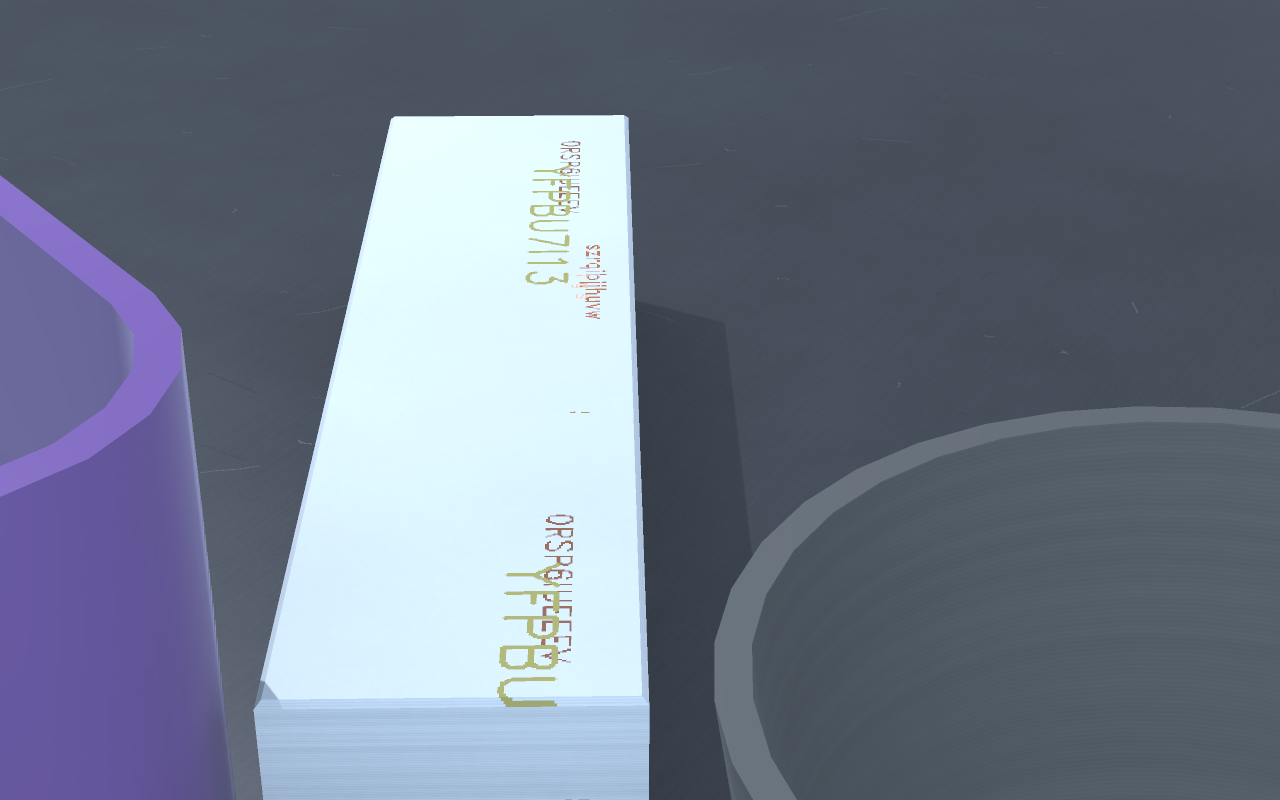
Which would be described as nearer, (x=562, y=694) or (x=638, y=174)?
(x=562, y=694)

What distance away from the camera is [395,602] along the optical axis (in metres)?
0.257

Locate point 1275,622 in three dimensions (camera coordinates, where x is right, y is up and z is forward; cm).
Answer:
(6.2, -2.2, 20.6)

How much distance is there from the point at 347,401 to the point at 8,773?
96mm

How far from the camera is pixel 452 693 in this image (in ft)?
0.791

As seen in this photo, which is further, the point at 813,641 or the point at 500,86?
the point at 500,86

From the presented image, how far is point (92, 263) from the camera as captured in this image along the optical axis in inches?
9.79

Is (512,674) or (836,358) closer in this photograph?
(512,674)

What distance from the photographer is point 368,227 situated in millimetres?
355

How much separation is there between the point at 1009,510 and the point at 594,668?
63 millimetres

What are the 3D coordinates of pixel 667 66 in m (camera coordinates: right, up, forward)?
(0.007, 0.084, 0.536)

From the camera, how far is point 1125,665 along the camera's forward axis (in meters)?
0.210

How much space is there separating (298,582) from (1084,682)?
100mm

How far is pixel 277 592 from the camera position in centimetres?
32.8

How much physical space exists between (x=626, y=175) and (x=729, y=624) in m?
0.211

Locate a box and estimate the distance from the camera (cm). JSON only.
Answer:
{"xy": [474, 487], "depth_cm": 28.1}

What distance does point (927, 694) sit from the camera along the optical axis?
203 mm

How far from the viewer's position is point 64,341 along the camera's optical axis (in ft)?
0.839
